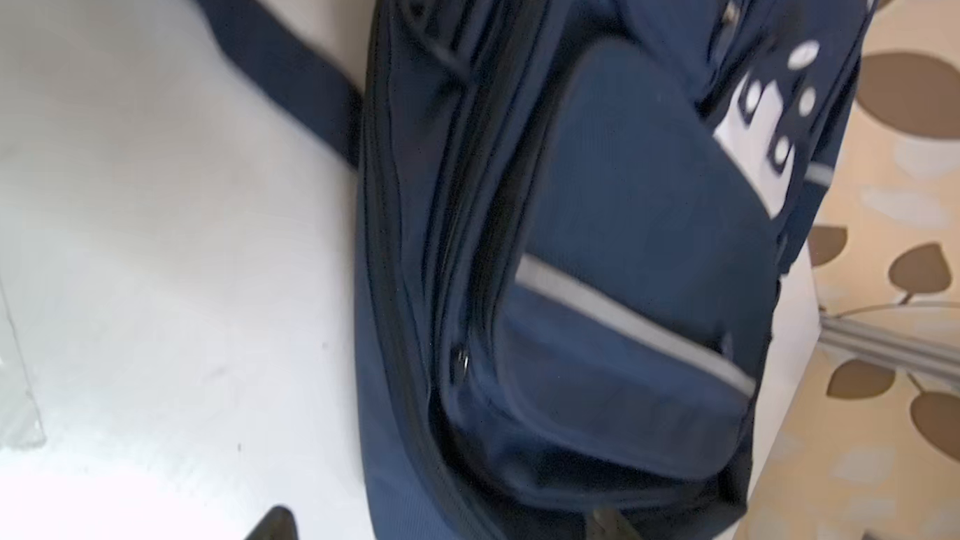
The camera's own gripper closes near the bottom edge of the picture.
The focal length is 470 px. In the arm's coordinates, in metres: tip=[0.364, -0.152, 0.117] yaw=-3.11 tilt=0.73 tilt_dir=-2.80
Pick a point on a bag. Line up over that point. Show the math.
Bag: at (594, 133)
Going straight down, the gripper lands at: (255, 356)
Gap right in the picture ~ 0.118 m
Gap up in the picture ~ 0.073 m
Picture right, in the arm's axes = (cos(yaw), sin(yaw)) = (cos(-3.11), sin(-3.11)) = (-1.000, -0.032)
Picture up, in the arm's axes = (-sin(yaw), cos(yaw)) = (0.032, -1.000)
Move = gap right * picture right + gap up * picture up = 0.118 * (-1.000, -0.032) + 0.073 * (0.032, -1.000) = (-0.116, -0.077) m
Target = tip + move = (0.364, -0.152) + (-0.116, -0.077) = (0.248, -0.229) m
Length of the move = sqrt((-0.116)**2 + (-0.077)**2) = 0.139 m
Lined up already (within 0.02 m)? 0.139 >= 0.02, so no
